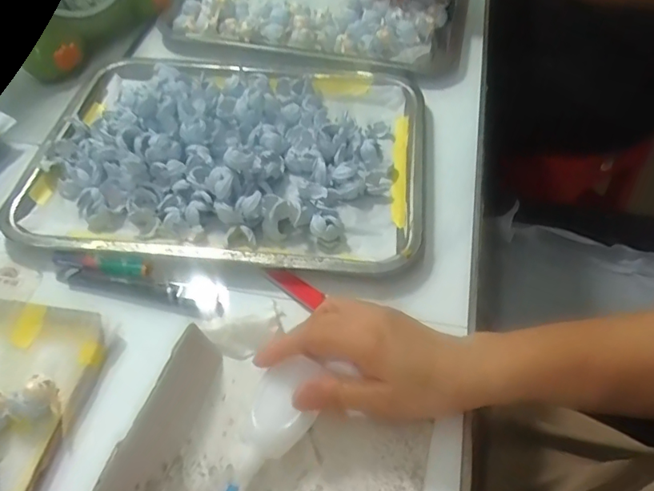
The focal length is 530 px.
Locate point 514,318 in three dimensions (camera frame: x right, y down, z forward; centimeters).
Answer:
(32.8, 12.8, 90.7)

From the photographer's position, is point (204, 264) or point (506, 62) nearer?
point (204, 264)

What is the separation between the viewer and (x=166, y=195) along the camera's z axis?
1.514 ft

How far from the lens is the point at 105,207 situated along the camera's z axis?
1.524ft

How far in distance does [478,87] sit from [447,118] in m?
0.064

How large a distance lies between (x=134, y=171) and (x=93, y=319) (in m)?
0.142

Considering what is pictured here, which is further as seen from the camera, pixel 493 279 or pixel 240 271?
pixel 493 279

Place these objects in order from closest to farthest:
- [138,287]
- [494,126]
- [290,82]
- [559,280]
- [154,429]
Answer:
[154,429], [138,287], [290,82], [559,280], [494,126]

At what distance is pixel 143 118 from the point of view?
1.634ft

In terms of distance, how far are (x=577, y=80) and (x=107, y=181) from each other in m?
0.805

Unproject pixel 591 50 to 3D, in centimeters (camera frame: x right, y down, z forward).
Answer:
(43.1, -31.6, 84.5)

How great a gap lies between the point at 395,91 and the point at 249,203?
0.219m

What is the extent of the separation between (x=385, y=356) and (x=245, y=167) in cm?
22.8

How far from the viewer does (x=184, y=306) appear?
0.417m

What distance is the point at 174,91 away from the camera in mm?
521

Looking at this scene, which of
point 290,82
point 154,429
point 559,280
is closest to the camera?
point 154,429

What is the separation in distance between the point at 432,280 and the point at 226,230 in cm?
17.7

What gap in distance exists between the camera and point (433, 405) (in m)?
0.326

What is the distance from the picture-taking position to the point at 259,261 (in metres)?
0.421

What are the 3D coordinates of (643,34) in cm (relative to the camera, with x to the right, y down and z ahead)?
(50.8, -33.7, 82.9)

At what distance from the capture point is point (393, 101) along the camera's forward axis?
0.563m

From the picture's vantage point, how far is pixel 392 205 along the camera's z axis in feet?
1.544
